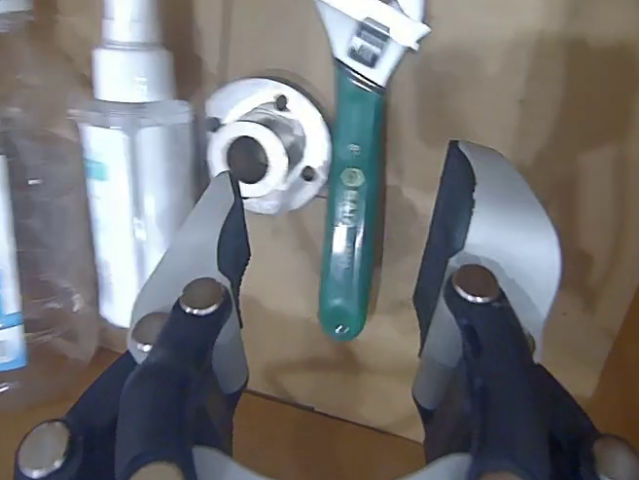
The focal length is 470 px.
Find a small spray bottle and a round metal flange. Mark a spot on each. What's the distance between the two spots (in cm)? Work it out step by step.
Small spray bottle: at (136, 134), depth ≈ 16.5 cm
Round metal flange: at (266, 130), depth ≈ 17.0 cm
Offset in the image plane ≈ 4.5 cm
Depth offset = 17.0 - 16.5 = 0.5 cm
Straight-line distance = √(offset in the image plane² + depth offset²) = √(4.5² + 0.5²) = 4.5 cm
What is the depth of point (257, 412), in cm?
22.2
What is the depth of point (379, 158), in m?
0.175
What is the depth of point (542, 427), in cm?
6.5
